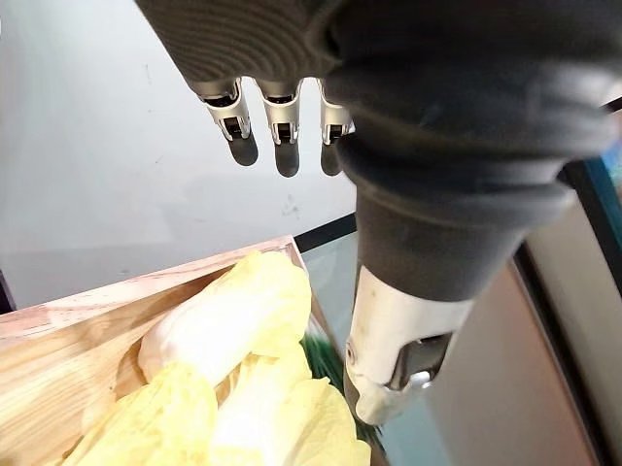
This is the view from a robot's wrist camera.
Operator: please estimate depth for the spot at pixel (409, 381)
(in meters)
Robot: Around 0.097 meters.
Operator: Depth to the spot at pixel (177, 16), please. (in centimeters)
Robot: Roughly 6.8 centimeters from the viewpoint.
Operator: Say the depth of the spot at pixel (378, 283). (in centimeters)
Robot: Looks like 8.3 centimeters.
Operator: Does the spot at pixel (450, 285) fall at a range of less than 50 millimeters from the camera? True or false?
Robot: false
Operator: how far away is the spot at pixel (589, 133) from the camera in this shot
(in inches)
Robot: Roughly 2.1 inches from the viewpoint.
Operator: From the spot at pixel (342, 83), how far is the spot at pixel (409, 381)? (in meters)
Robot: I'd say 0.090 meters.
